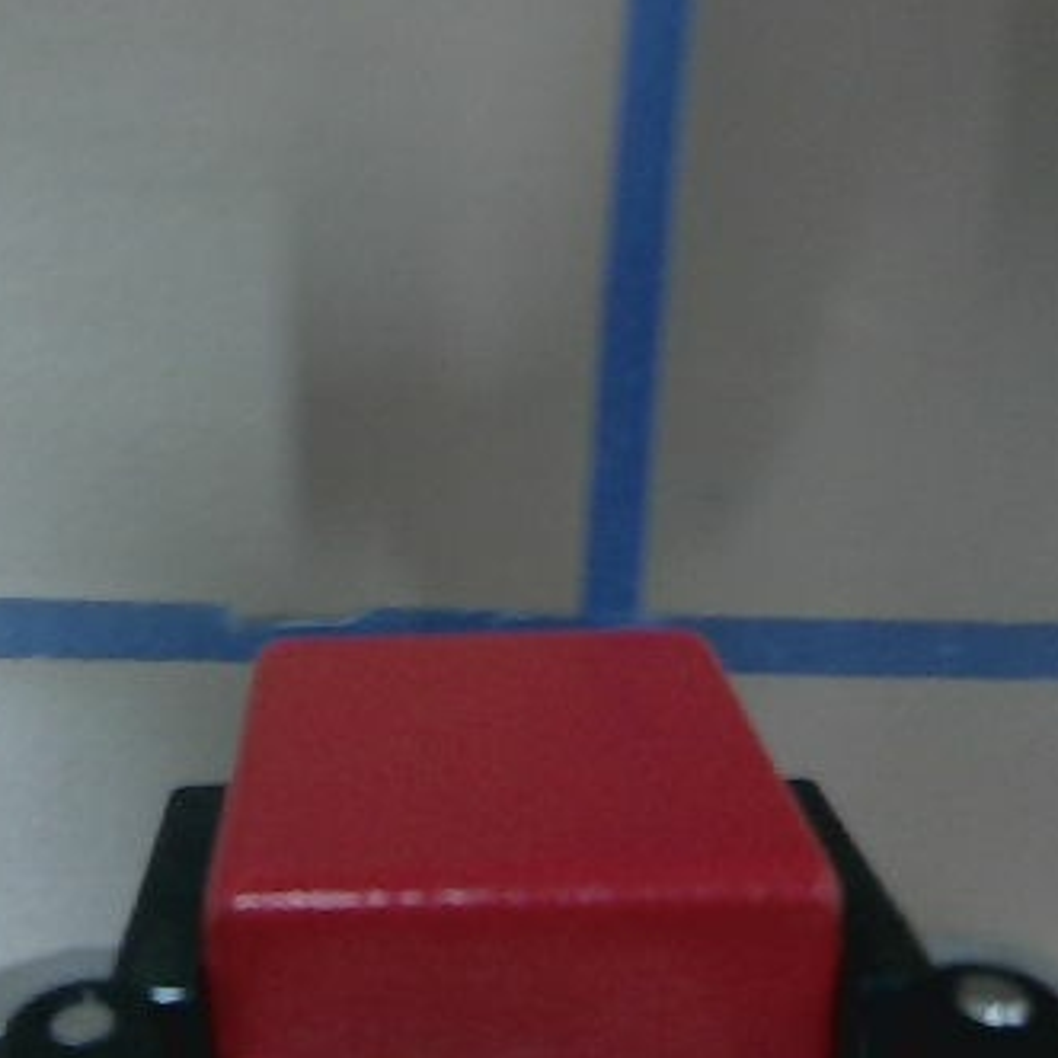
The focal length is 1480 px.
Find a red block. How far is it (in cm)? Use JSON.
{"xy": [525, 867], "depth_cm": 11.6}
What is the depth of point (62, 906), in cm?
24.5
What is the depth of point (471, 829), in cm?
12.2
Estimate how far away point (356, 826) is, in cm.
12.3
